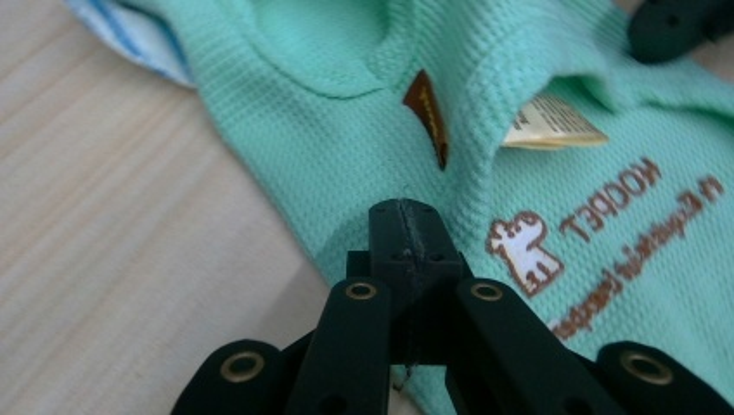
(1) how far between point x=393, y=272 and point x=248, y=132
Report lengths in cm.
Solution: Around 7.5cm
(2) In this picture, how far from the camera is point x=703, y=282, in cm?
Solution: Around 11.8cm
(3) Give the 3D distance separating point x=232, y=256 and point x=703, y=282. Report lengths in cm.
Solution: Around 14.7cm
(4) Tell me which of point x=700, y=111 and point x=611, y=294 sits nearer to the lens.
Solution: Point x=611, y=294
